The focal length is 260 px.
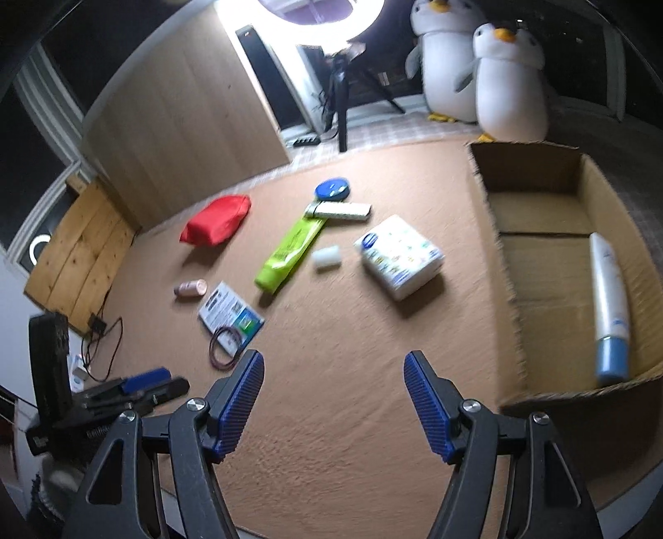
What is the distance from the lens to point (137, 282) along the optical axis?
1.579 feet

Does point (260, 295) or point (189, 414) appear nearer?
point (189, 414)

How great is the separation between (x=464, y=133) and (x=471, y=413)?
0.45 meters

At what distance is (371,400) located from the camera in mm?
193

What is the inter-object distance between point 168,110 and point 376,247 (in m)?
0.56

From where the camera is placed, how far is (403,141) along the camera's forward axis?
385mm

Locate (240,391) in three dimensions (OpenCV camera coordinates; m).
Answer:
(-0.034, 0.039, 0.086)

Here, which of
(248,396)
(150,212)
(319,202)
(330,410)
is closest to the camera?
(248,396)

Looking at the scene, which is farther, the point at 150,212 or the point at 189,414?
the point at 150,212

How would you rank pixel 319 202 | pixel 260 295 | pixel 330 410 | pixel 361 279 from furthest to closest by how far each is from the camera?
pixel 319 202
pixel 260 295
pixel 361 279
pixel 330 410

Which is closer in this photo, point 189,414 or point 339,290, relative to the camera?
point 189,414

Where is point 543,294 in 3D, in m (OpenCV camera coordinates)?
(0.189, 0.007, 0.172)

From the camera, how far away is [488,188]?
25.1 cm

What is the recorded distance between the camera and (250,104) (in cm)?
38.0

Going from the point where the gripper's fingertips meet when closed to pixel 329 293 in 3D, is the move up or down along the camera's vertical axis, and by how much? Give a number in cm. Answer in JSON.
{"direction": "up", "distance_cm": 3.1}

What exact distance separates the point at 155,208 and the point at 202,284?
1.513 ft

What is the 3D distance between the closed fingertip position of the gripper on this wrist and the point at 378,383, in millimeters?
90

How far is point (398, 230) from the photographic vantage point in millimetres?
238

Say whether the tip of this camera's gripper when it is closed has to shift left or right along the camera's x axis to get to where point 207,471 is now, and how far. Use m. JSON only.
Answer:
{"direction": "left", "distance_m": 0.033}

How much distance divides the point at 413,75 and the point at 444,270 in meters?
0.42

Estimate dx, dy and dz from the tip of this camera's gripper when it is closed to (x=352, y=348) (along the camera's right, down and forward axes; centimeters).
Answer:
(1.6, 1.8, 9.5)

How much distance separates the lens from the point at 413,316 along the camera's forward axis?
0.719 feet

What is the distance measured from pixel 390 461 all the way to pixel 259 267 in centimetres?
27.1

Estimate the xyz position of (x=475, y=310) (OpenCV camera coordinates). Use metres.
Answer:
(0.125, 0.020, 0.199)

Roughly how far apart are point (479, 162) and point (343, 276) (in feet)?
0.68

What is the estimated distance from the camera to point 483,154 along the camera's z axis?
0.732 feet

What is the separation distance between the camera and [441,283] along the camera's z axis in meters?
0.23
